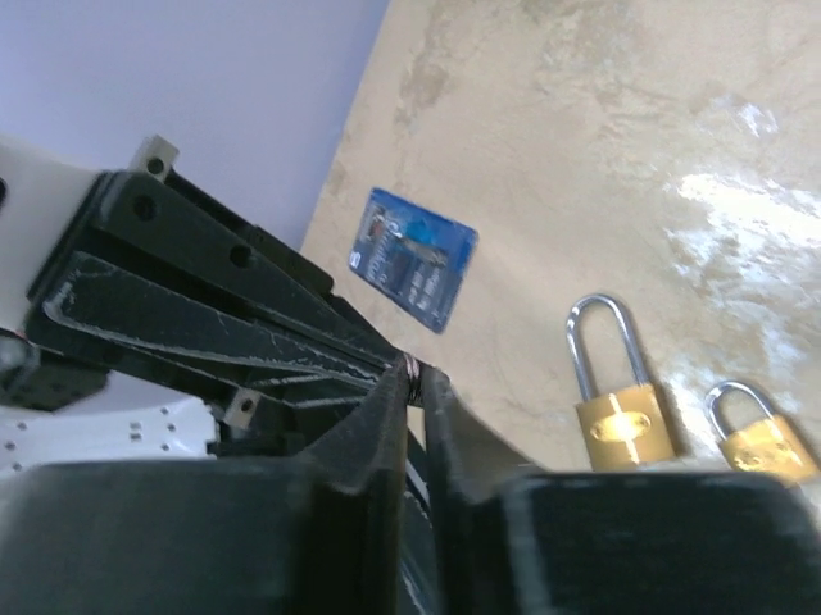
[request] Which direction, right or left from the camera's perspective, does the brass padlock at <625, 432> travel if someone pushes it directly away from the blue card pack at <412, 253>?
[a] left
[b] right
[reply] b
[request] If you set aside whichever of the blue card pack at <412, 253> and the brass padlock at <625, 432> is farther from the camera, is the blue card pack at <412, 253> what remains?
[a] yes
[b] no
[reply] b
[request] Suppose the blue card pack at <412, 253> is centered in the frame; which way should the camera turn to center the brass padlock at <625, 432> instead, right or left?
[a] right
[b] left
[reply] a
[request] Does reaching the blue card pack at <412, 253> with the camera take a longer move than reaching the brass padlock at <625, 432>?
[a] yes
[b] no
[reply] a
